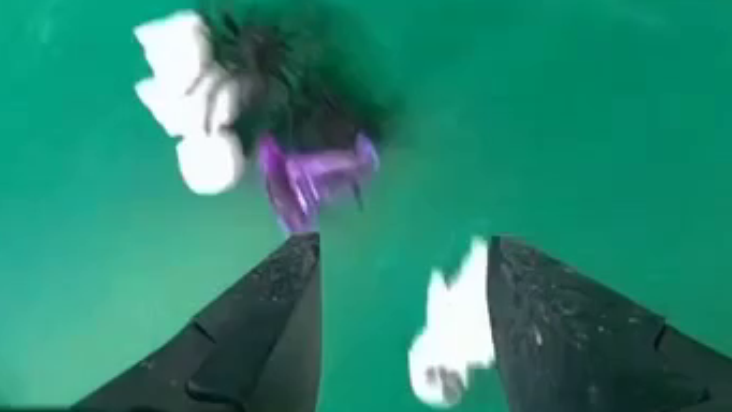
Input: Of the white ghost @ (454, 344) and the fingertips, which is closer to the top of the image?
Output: The fingertips.
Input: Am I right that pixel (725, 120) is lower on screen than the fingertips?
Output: No.
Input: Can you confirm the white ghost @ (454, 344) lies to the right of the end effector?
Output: Yes
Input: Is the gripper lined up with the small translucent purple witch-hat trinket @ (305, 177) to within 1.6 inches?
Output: Yes
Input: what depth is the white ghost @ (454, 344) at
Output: 6 inches.
